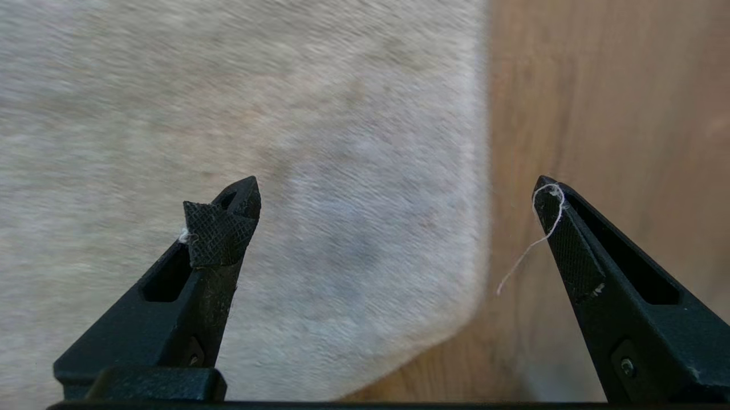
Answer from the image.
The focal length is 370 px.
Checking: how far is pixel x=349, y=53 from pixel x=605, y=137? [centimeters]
~31.2 cm
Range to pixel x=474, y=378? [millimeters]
Depth: 527 mm.
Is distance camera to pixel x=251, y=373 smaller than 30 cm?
no
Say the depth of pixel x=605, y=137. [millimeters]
It's about 410 mm away.
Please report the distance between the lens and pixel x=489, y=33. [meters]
Depth: 0.316 m.
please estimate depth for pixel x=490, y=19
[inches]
Somewhere near 12.3 in.
